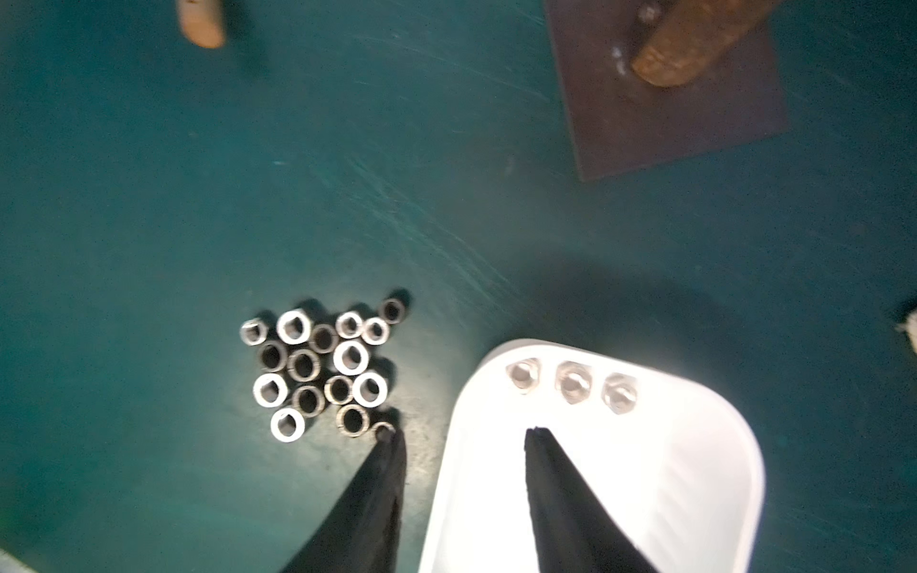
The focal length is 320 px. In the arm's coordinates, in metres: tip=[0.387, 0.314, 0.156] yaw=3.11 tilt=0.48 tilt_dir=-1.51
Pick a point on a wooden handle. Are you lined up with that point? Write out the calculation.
Wooden handle: at (205, 18)
Where the gripper would land: (464, 381)
Error right in the image ≈ -0.174 m
Error up in the image ≈ 0.211 m
Image right, in the arm's axes = (cos(yaw), sin(yaw)) = (cos(3.11), sin(3.11)) = (-1.000, 0.032)
Image up, in the arm's axes = (-sin(yaw), cos(yaw)) = (-0.032, -1.000)
Move = error right × image right + error up × image up = -0.174 × (-1.000, 0.032) + 0.211 × (-0.032, -1.000) = (0.167, -0.217) m
New position = tip + move = (0.387, 0.314) + (0.167, -0.217) = (0.554, 0.097) m
Distance to move = √(0.167² + (-0.217)²) = 0.274 m
Lined up (within 0.02 m)? 0.274 ≥ 0.02, so no
